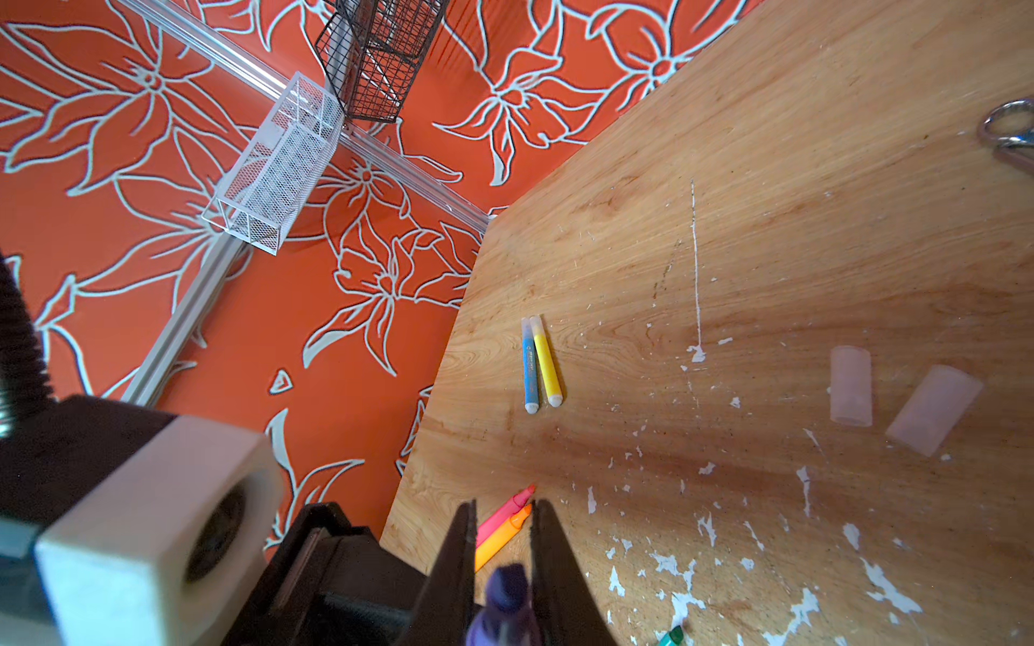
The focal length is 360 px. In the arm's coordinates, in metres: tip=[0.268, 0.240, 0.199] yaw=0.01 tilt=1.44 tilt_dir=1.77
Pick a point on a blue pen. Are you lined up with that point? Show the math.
Blue pen: at (529, 366)
Going straight down, the gripper lands at: (500, 519)
Offset right in the image: about -0.173 m, ignoring height (the point only appears right of the landing spot because of the viewpoint)
Offset up in the image: about 0.259 m
Image right, in the arm's axes = (cos(yaw), sin(yaw)) = (cos(0.01), sin(0.01)) = (1.000, 0.010)
Image up, in the arm's axes = (-sin(yaw), cos(yaw)) = (-0.010, 1.000)
Move = offset right * image right + offset up * image up = -0.173 * (1.000, 0.010) + 0.259 * (-0.010, 1.000) = (-0.176, 0.257) m
Target = tip + move = (0.268, 0.240) + (-0.176, 0.257) = (0.092, 0.497) m
Length of the move = sqrt((-0.176)^2 + 0.257^2) = 0.311 m
Lined up (within 0.02 m)? 0.311 >= 0.02, so no
